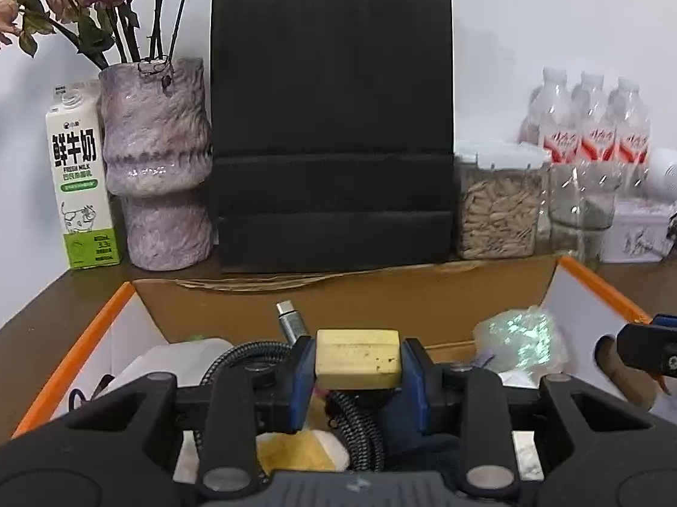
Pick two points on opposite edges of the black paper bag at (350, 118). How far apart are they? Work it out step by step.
Physical size ≈ 25.4 cm
Edge pixels: (212, 121), (453, 117)
Size in pixels = √((453 − 212)² + (121 − 117)²) = 241 px
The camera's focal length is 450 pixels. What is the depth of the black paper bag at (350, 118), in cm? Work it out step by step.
Distance = focal length × physical size / size in pixels = 450 × 25.4 / 241 = 47.4 cm
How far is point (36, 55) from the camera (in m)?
0.505
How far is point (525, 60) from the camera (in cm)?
54.2
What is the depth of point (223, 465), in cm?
6.2
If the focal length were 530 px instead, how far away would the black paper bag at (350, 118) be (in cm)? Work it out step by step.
Distance = focal length × physical size / size in pixels = 530 × 25.4 / 241 = 55.9 cm
